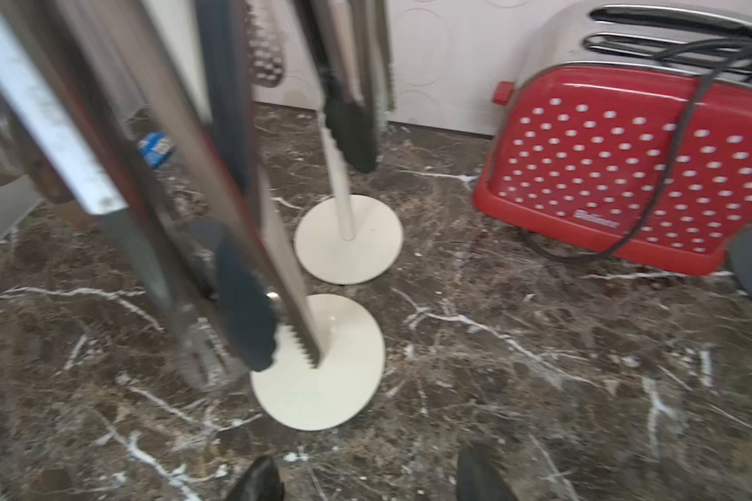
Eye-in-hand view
the marble forward separation from the fingertips along the tool axis:
15.9 centimeters
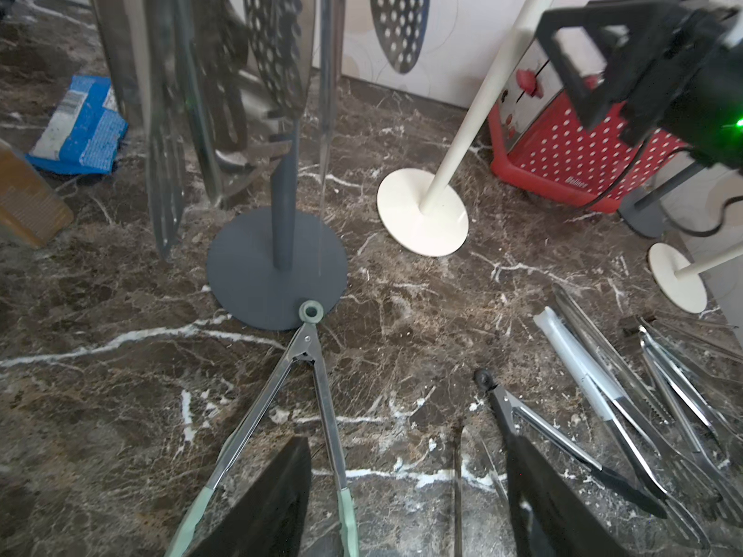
the blue packet forward separation from the fingertips along the tool axis:
26.0 centimeters
